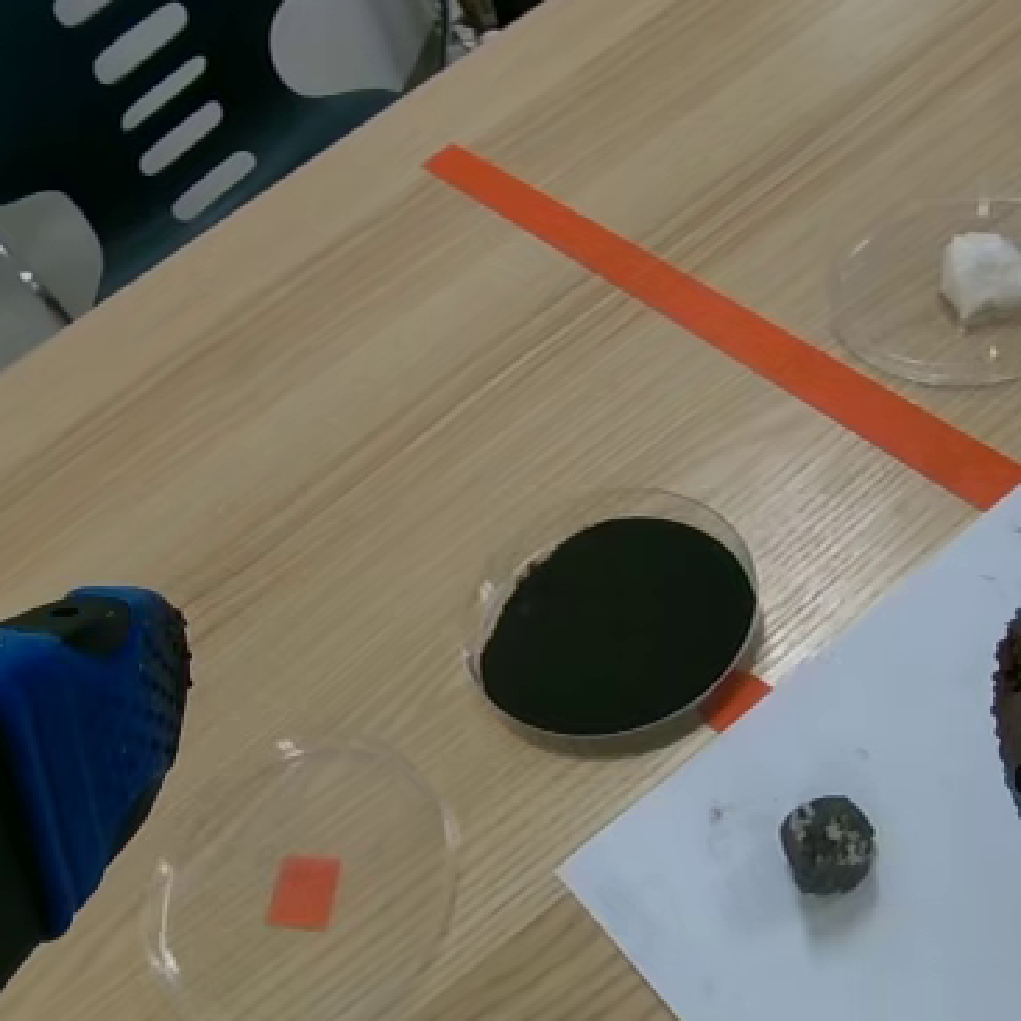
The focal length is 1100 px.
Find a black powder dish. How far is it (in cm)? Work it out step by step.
Pixel: (617, 631)
Opposite edges: (485, 693), (745, 564)
Span in the image = √((745 − 485)² + (693 − 564)²) = 290 px
Physical span ≈ 8.5 cm
Depth = focal length × physical span / span in the image = 1100 × 8.5 / 290 = 32.2 cm
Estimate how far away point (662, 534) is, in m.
0.338
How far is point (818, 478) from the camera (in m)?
0.336
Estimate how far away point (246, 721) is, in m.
0.350
